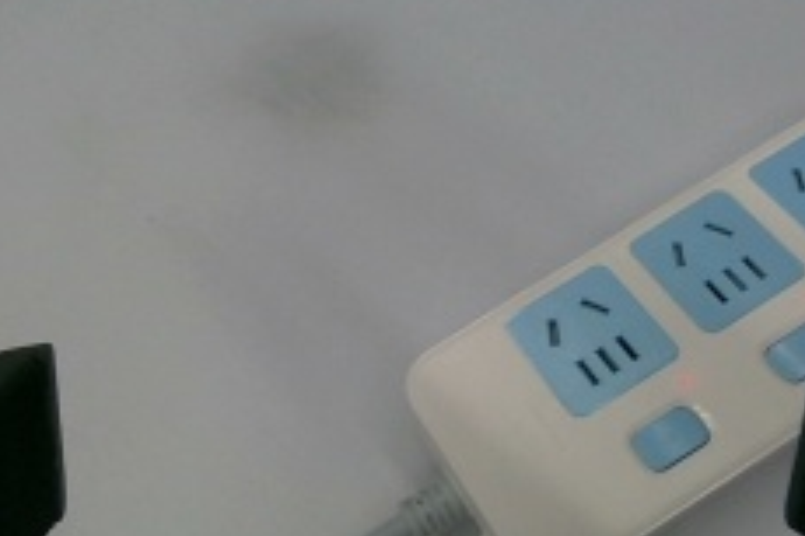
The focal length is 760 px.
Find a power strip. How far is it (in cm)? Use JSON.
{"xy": [610, 394], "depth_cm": 19.5}
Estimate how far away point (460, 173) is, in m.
0.27
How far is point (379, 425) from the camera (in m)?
0.23
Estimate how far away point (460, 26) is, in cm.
29.5
